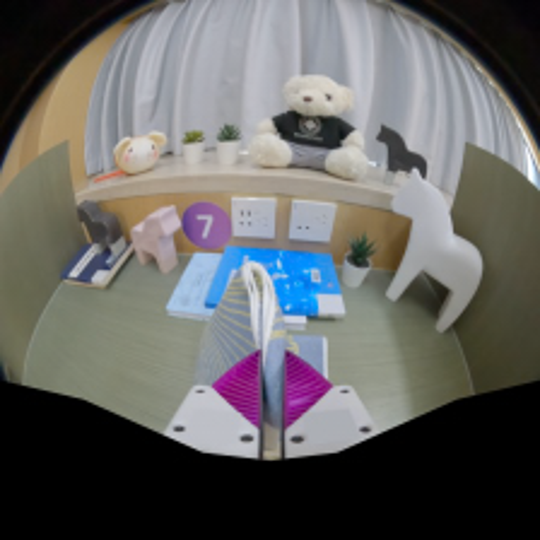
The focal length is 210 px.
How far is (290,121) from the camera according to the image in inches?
14.54

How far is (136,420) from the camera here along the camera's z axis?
186 millimetres

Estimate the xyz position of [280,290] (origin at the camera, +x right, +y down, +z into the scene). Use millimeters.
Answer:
(18, 37, 374)

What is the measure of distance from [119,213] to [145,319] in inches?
11.93

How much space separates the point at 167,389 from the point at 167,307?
0.15 metres

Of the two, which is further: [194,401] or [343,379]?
[343,379]

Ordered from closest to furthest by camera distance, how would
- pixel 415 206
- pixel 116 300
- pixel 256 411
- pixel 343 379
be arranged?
1. pixel 256 411
2. pixel 343 379
3. pixel 415 206
4. pixel 116 300

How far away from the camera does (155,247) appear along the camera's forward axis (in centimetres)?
38.8

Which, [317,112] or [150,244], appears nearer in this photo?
[317,112]

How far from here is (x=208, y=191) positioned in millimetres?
394

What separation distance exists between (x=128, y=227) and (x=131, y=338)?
0.30m

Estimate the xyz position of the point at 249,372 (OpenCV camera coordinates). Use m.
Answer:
(-0.012, 0.060, 0.113)

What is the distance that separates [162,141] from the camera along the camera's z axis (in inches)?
16.73

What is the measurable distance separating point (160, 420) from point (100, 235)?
0.44 meters

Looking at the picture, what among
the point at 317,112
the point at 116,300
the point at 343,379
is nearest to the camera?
the point at 343,379

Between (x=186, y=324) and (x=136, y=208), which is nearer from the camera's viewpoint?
(x=186, y=324)

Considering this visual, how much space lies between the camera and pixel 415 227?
309 millimetres

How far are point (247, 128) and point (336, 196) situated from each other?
47.7 centimetres

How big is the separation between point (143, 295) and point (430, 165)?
114.9 centimetres

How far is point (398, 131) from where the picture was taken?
0.58 metres

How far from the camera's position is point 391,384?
0.25 meters

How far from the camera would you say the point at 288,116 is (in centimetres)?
36.8

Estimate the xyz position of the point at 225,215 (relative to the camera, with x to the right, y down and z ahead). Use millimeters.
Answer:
(-94, -112, 425)
